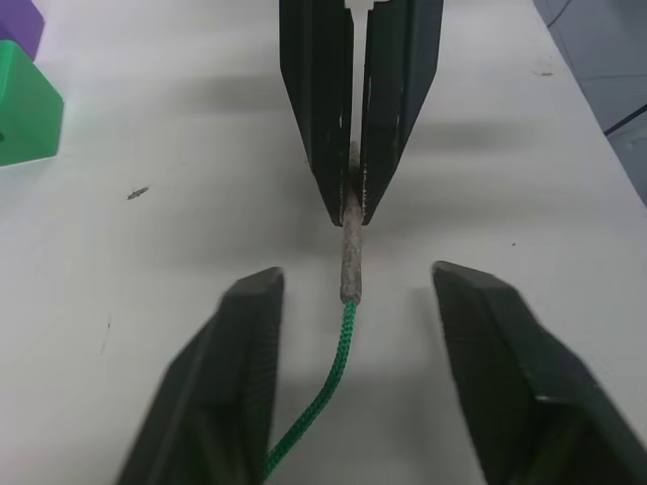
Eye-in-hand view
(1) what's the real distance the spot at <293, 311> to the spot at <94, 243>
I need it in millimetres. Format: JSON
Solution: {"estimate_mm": 70}
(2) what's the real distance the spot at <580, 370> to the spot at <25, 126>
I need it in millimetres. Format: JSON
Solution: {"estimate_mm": 170}
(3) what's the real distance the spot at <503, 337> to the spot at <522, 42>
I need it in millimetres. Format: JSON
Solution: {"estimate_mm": 145}
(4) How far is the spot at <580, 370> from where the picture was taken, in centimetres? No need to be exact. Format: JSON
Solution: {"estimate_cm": 6}
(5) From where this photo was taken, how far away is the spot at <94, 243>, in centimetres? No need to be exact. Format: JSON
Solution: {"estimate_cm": 13}
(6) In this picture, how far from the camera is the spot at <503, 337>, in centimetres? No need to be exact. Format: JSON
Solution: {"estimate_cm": 6}
